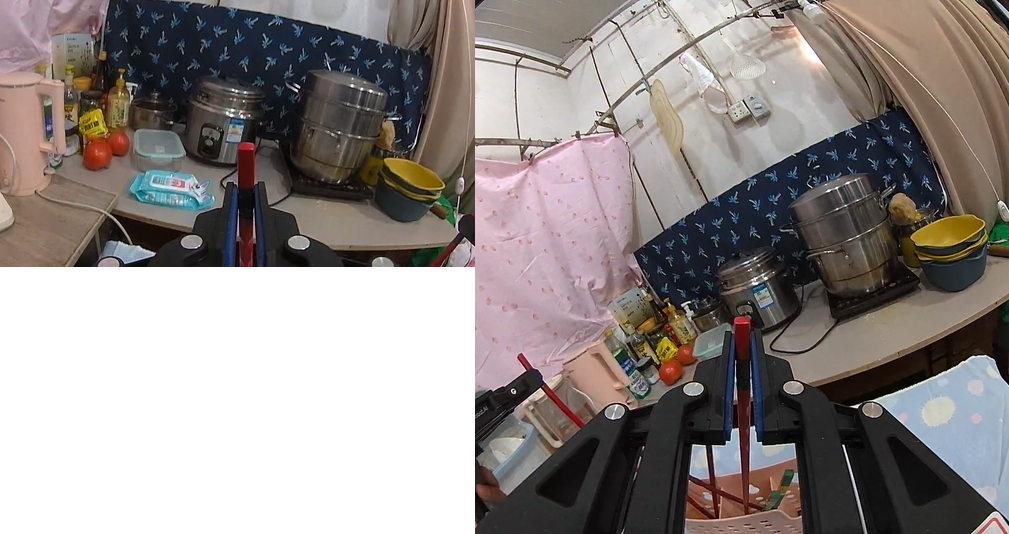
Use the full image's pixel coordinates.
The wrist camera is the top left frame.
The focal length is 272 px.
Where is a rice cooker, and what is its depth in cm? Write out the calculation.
Location: (225, 125)
Endpoints: (187, 116), (258, 127)
Span in the image = √((258 - 187)² + (127 - 116)²) = 72 px
Real span ≈ 22.4 cm
Distance = focal length · real span / span in the image = 272 · 22.4 / 72 = 84.6 cm
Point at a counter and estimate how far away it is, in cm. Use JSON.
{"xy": [333, 220], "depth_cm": 67.7}
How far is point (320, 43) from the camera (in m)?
1.026
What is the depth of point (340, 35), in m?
1.018
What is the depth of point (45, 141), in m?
0.462
